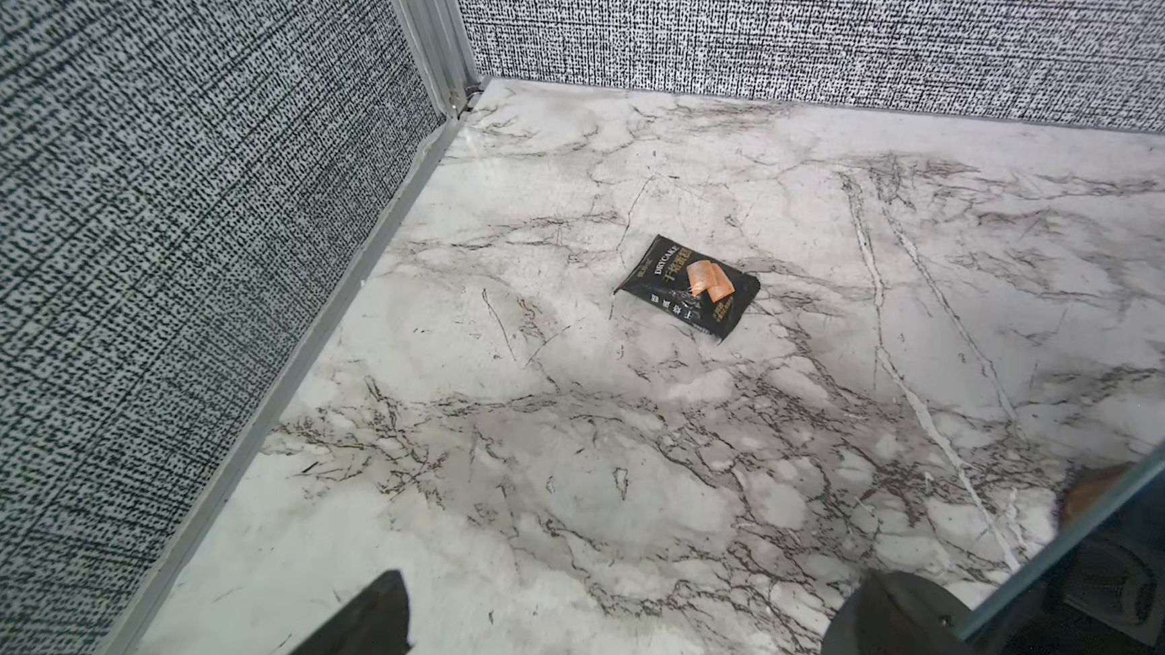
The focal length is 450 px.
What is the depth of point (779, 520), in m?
0.224
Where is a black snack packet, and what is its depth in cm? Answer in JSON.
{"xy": [659, 281], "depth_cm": 27.9}
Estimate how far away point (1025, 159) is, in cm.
34.9
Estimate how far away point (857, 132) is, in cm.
37.3
